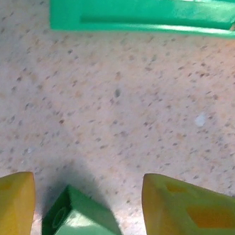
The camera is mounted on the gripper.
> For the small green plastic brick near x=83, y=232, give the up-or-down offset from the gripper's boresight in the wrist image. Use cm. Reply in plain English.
Move 7 centimeters down.
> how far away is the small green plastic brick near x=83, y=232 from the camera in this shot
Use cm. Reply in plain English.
Roughly 15 centimeters from the viewpoint.
